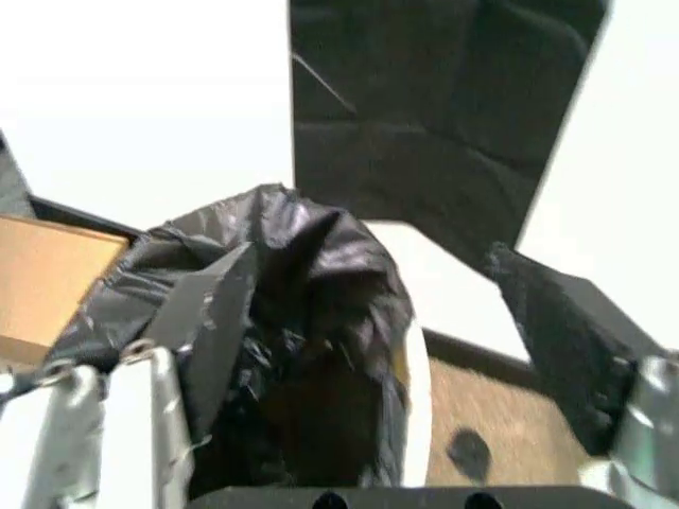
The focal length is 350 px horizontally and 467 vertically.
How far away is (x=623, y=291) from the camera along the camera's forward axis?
1.707ft

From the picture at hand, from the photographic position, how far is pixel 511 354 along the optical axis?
0.67m

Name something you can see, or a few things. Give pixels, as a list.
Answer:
- trash bin [415, 403]

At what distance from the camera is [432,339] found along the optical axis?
68.8cm

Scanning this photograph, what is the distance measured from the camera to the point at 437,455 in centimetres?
57.3

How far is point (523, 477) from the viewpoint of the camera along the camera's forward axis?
56.9cm
